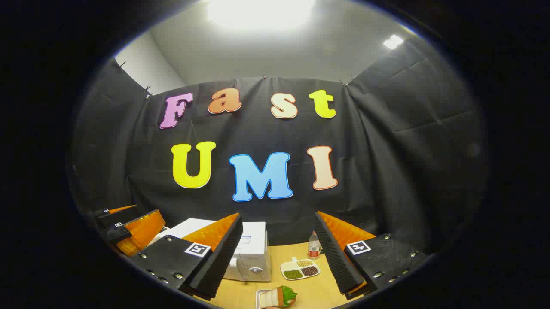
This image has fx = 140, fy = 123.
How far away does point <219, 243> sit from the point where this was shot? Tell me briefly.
The camera sees point <219, 243> at a depth of 7.9 cm.

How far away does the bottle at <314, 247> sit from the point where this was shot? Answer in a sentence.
The camera sees the bottle at <314, 247> at a depth of 46.2 cm.

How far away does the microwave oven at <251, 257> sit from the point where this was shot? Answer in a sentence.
The camera sees the microwave oven at <251, 257> at a depth of 30.1 cm.

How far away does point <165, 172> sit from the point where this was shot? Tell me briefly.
The camera sees point <165, 172> at a depth of 65.0 cm.

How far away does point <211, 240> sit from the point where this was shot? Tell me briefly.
The camera sees point <211, 240> at a depth of 8.1 cm.

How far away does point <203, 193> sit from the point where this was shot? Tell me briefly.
The camera sees point <203, 193> at a depth of 68.7 cm.

